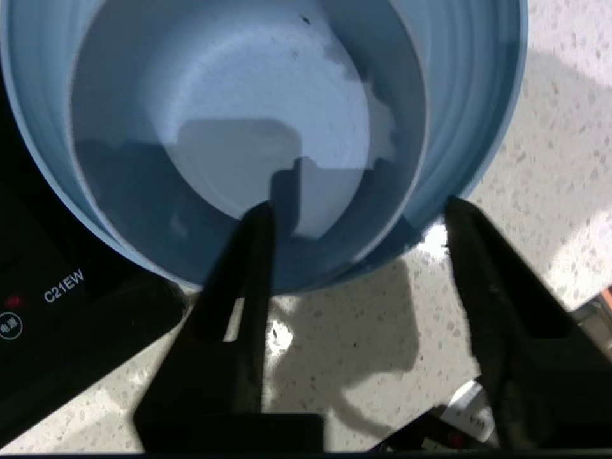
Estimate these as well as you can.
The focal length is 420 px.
**Question:** Is the camera more than 10 cm away from the spot at pixel (72, 23)? Return a boolean.
**Answer:** True

**Question:** For this image, determine the depth of the spot at pixel (221, 205). [cm] Tell me briefly.
**Answer:** 17.0 cm, roughly.

**Question:** What depth would a depth sensor at the camera report for the spot at pixel (292, 403)? [cm] Tell me briefly.
**Answer:** Approximately 18.3 cm.

**Question:** Depth estimate for the spot at pixel (46, 73), please. [cm] Tell me briefly.
**Answer:** 16.1 cm or so.

**Question:** How far is the spot at pixel (160, 120) from me, looking through this camera? [cm] Tell me briefly.
**Answer:** 16.5 cm.

**Question:** How far into the scene is the spot at pixel (283, 170), counting from the camera? [cm] Tell me briefly.
**Answer:** Its depth is about 16.7 cm.

**Question:** In this picture, how far from the camera is the spot at pixel (361, 152)? [cm] Tell me briefly.
**Answer:** Its depth is about 16.4 cm.

